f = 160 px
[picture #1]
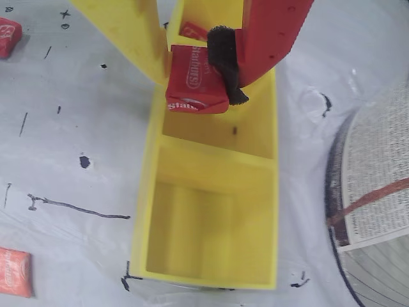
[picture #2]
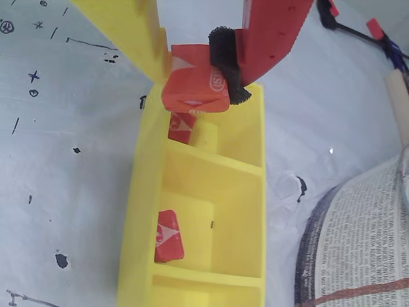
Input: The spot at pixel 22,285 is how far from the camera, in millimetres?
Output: 116 mm
